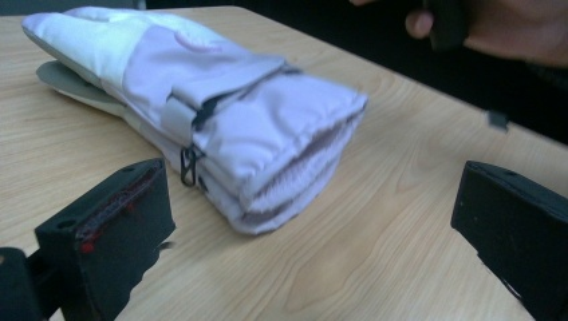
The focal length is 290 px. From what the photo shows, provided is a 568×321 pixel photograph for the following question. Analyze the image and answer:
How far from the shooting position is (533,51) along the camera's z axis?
19.2cm

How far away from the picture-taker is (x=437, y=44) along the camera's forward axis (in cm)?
20.9

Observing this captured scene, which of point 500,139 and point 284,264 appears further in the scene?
point 500,139

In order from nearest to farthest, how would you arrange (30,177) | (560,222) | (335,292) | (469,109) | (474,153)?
(560,222), (335,292), (30,177), (474,153), (469,109)

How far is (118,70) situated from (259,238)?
0.129 metres

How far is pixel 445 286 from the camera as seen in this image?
6.29 inches

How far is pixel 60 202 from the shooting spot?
0.161 metres

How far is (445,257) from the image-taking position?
0.176 meters

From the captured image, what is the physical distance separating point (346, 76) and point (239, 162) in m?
0.285

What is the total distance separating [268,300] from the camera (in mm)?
138

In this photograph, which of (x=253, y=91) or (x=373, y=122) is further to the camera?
(x=373, y=122)

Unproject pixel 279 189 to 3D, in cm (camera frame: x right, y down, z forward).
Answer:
(-0.2, 1.6, 15.5)

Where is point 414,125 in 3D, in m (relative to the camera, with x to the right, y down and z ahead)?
(0.139, -0.037, 0.304)

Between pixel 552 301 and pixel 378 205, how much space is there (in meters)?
0.140

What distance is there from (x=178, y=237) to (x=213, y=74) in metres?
0.093

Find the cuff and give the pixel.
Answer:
[295, 151]

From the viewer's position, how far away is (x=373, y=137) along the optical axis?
0.894 ft

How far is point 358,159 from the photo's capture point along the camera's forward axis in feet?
0.790
